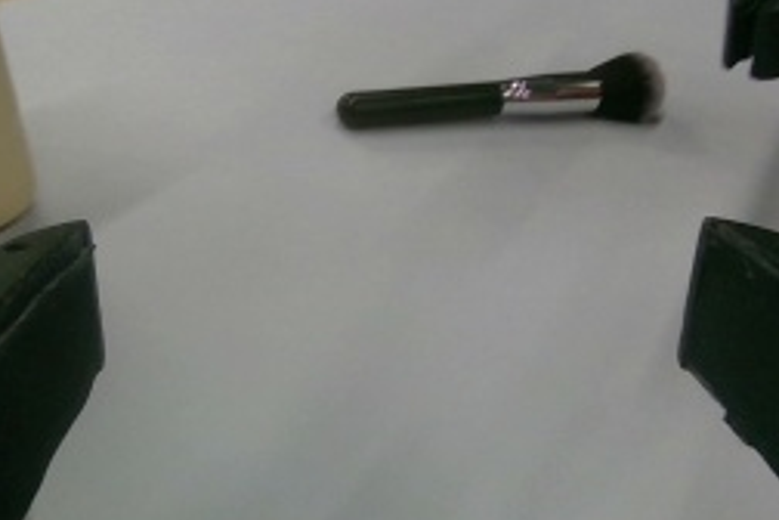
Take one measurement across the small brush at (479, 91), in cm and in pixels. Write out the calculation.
Physical size: about 15.6 cm
Edge pixels: (344, 94), (662, 87)
Size in the image = sqrt((662 - 344)^2 + (94 - 87)^2) = 318 px
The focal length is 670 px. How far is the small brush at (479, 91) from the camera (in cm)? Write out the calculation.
Distance = focal length * physical size / size in the image = 670 * 15.6 / 318 = 32.9 cm
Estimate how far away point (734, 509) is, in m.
0.184
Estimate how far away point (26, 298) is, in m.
0.076
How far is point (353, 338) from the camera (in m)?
0.221
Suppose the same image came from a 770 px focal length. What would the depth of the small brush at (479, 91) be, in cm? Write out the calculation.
Distance = focal length * physical size / size in the image = 770 * 15.6 / 318 = 37.8 cm
